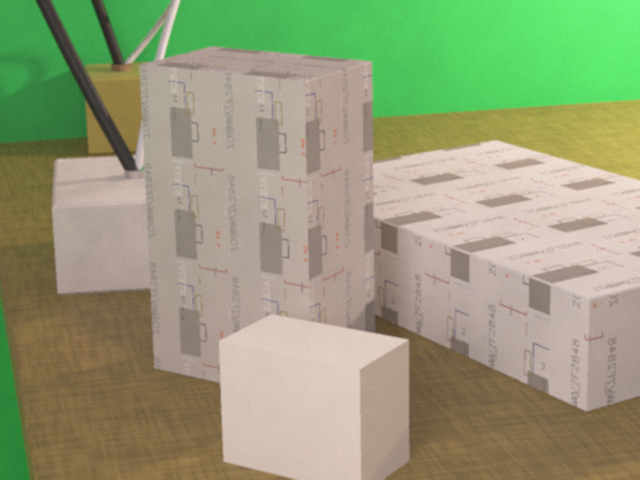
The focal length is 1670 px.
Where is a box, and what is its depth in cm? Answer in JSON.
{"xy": [255, 197], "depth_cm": 80.0}
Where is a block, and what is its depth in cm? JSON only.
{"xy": [314, 400], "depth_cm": 71.3}
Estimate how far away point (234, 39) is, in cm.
141.0
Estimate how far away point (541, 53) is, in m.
1.477
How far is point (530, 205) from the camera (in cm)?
94.3
